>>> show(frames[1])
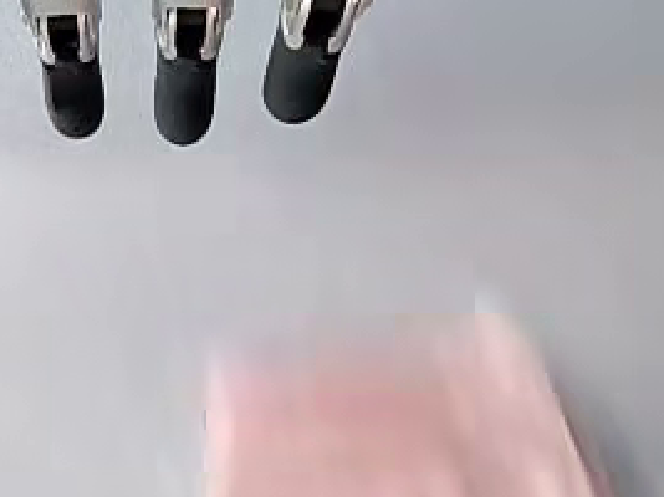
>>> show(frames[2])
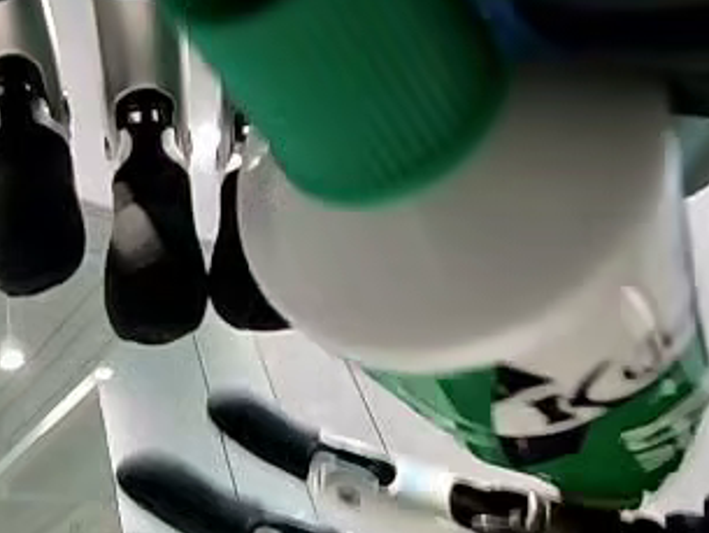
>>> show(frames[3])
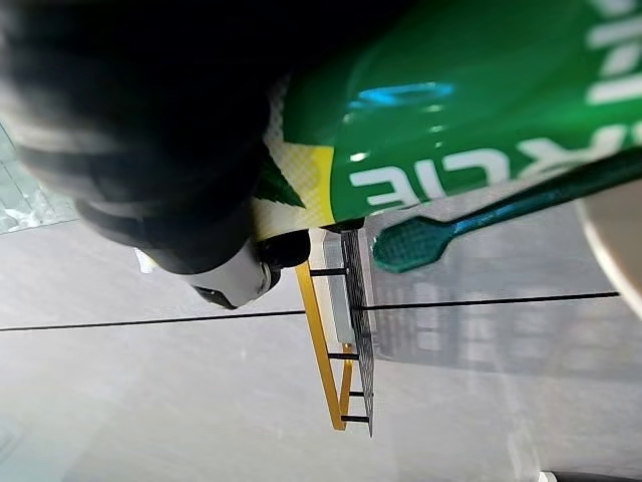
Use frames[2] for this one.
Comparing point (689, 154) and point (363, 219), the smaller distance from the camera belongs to point (363, 219).
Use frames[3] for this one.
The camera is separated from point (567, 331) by 382 mm.
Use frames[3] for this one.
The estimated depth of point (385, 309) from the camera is 406 mm.
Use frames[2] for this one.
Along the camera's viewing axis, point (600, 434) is 131 mm out.
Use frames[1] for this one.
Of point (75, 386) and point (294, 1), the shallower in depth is point (294, 1).
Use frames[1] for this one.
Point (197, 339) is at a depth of 955 mm.
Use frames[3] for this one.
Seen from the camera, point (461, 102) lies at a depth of 61 mm.
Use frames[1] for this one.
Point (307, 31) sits 166 mm from the camera.
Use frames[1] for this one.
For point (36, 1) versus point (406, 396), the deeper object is point (406, 396).
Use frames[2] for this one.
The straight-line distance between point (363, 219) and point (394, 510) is 134 mm.
